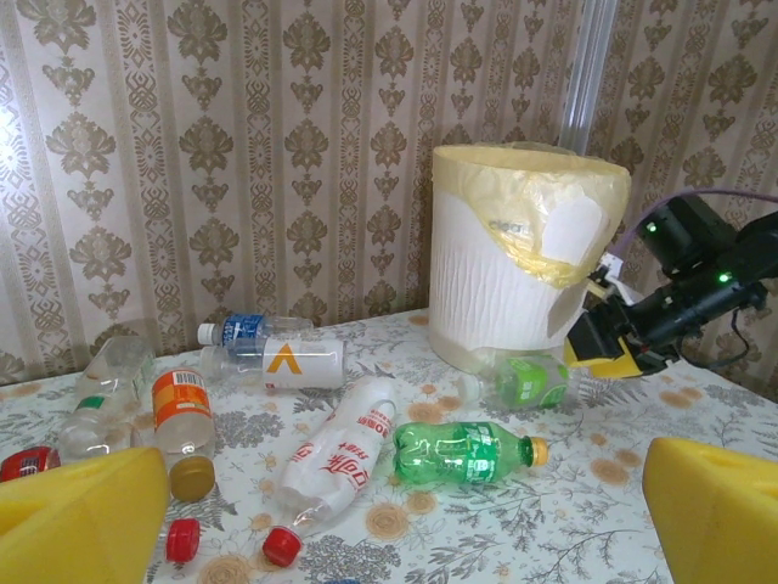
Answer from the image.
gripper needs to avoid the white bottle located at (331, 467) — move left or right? right
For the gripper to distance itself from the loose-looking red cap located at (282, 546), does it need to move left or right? right
